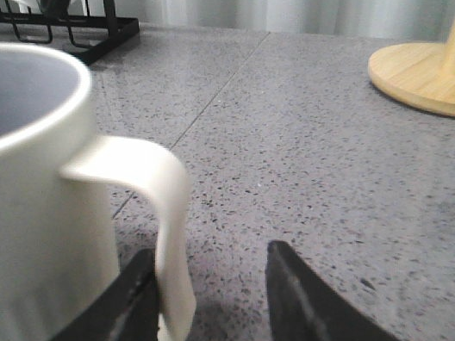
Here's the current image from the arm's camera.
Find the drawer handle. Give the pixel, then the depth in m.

Not in view

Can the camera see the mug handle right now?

Yes

